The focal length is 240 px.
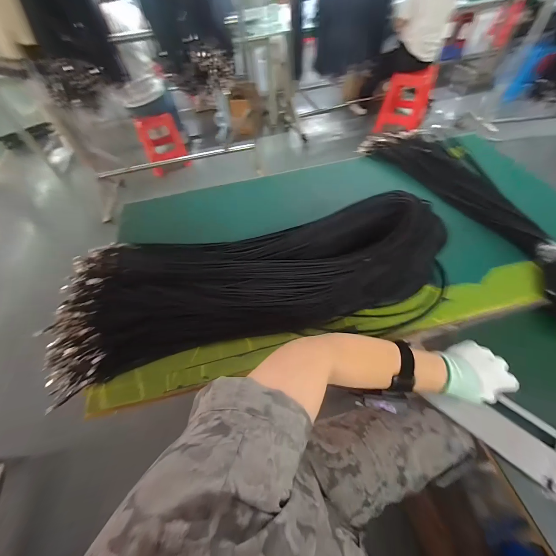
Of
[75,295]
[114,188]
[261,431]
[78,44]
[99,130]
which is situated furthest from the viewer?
[114,188]

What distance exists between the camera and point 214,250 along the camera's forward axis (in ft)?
1.817

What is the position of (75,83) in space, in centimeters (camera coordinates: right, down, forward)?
(-102.1, -98.2, 123.6)

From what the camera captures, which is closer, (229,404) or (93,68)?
(229,404)

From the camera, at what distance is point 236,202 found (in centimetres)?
88.4

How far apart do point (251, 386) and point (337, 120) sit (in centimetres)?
266.1

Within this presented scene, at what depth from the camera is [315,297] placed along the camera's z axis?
0.471 metres

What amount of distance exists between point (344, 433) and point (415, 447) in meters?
0.115

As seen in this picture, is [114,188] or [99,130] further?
[114,188]

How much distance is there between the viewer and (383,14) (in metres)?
1.786

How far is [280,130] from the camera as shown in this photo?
2.494 metres

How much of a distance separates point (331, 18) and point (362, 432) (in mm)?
2568

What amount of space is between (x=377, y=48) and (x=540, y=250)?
7.496 ft

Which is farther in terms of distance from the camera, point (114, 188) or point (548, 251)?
point (114, 188)

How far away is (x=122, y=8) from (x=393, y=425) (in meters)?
2.419

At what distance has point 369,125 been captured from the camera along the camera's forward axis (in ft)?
7.683

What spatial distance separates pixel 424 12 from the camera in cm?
166.5

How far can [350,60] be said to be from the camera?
6.704 ft

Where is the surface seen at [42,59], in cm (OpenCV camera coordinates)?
(-105.2, -97.4, 109.4)

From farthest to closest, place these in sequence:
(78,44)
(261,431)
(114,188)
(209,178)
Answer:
(209,178) > (114,188) > (78,44) > (261,431)

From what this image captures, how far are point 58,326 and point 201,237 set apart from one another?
46.1 centimetres

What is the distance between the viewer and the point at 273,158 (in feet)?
7.180

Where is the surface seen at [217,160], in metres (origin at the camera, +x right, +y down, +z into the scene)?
(-0.490, -0.954, 1.982)
